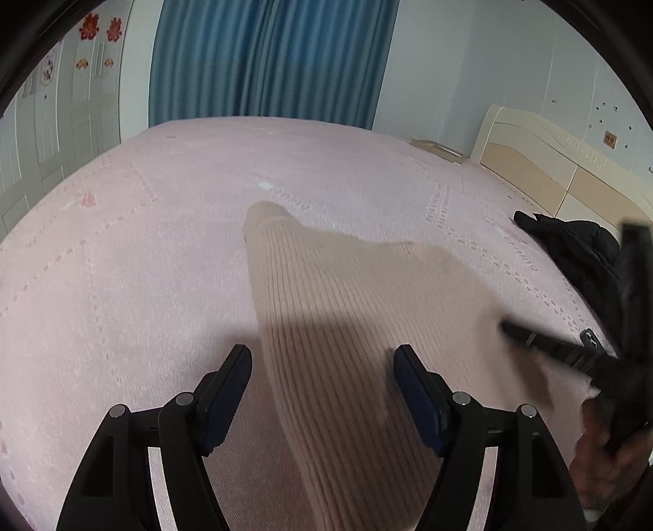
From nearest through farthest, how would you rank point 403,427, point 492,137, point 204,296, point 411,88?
point 403,427
point 204,296
point 492,137
point 411,88

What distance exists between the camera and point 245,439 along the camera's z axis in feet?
0.415

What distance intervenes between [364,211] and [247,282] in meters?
0.244

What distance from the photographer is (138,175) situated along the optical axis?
401mm

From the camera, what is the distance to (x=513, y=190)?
111.1 cm

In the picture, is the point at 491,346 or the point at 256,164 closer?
the point at 491,346

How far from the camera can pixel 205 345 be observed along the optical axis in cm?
17.1

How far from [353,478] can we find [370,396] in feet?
0.138

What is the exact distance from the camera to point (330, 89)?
4.895 ft

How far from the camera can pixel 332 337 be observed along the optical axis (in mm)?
141

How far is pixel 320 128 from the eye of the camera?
1027 millimetres

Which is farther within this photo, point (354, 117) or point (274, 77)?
point (354, 117)

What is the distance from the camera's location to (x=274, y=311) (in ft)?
0.527

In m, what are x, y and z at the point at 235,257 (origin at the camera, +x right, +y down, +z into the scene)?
(-0.088, -0.027, 0.247)

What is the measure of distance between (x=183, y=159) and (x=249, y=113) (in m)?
1.424

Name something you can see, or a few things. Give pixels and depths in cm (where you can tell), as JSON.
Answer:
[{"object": "beige ribbed sweater", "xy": [350, 310], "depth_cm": 16.1}, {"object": "pale pink bedspread", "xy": [122, 286], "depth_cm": 19.5}, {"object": "black garment", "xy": [579, 249]}]

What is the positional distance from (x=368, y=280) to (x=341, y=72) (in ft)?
6.549

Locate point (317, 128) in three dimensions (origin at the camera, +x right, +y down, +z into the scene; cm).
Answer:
(-1.8, -72.3, 101.0)
